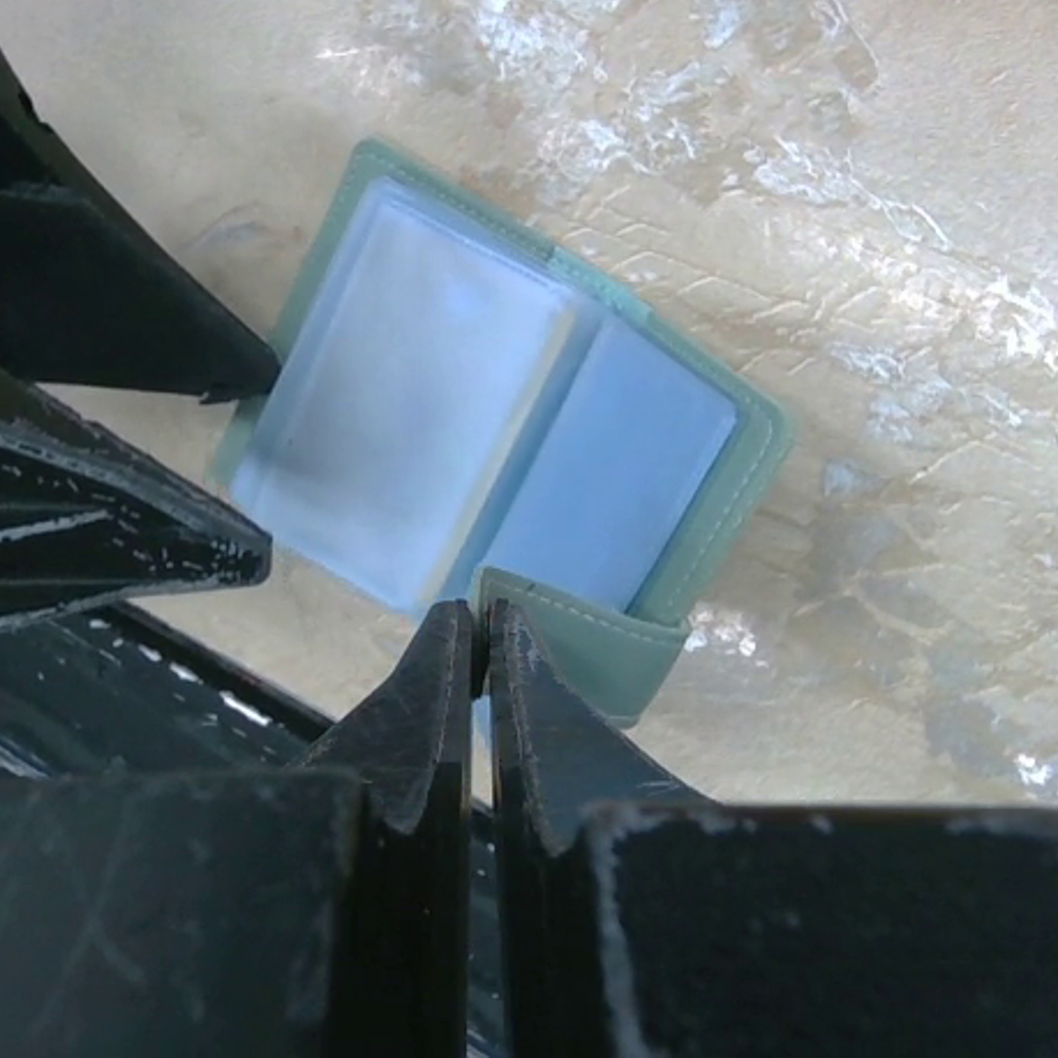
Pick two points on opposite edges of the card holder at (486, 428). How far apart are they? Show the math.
Actual size ≈ 9.8 cm
Edges: (407, 613), (588, 267)
Apparent size = √((588 - 407)² + (613 - 267)²) = 390 px
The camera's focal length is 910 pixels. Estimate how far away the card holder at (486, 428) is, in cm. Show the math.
Distance = focal length · actual size / apparent size = 910 · 9.8 / 390 = 22.9 cm
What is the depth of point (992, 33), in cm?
18.6
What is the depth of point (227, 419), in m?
0.26
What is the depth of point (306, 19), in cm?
23.4
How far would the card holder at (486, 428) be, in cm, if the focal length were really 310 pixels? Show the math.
Distance = focal length · actual size / apparent size = 310 · 9.8 / 390 = 7.8 cm
